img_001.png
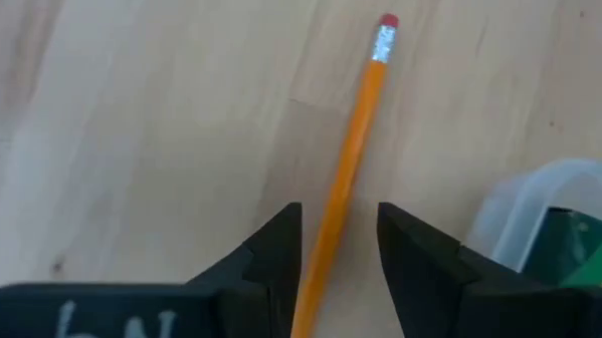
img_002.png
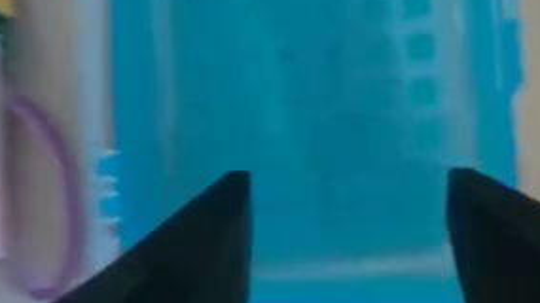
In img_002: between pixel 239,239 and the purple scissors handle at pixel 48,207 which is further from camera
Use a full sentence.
Of pixel 239,239 and the purple scissors handle at pixel 48,207, the more remote from the camera is the purple scissors handle at pixel 48,207.
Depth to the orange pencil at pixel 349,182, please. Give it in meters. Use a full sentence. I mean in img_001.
In camera coordinates, the orange pencil at pixel 349,182 has a depth of 0.119 m.
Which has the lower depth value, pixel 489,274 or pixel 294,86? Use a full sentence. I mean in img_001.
From the camera's viewpoint, the closer of pixel 489,274 and pixel 294,86 is pixel 489,274.
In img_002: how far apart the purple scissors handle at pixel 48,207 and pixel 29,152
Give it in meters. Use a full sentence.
Measured point to point, the purple scissors handle at pixel 48,207 and pixel 29,152 are 0.022 m apart.
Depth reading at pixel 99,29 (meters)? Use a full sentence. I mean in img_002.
Pixel 99,29 appears at a camera distance of 0.239 m.
